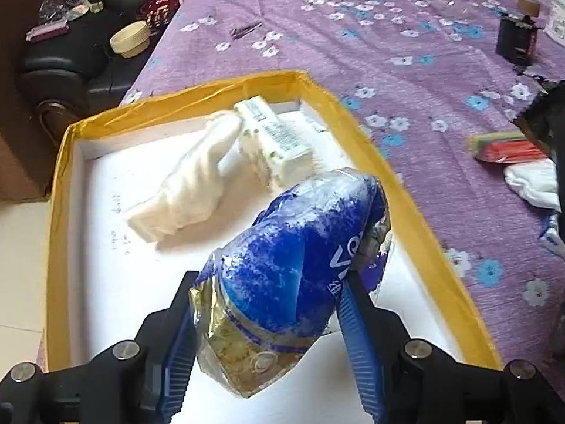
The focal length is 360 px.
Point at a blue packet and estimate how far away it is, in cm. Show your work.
Location: (303, 261)
Endpoints: (241, 232), (333, 313)
Span in pixels = √((333 − 241)² + (313 − 232)²) = 123 px
Real span ≈ 3.9 cm
Distance = focal length × real span / span in pixels = 360 × 3.9 / 123 = 11.4 cm
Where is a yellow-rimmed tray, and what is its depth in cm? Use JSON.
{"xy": [63, 214], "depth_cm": 23.2}
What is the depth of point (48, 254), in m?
0.194
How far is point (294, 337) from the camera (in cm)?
10.3
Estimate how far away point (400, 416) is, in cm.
6.3
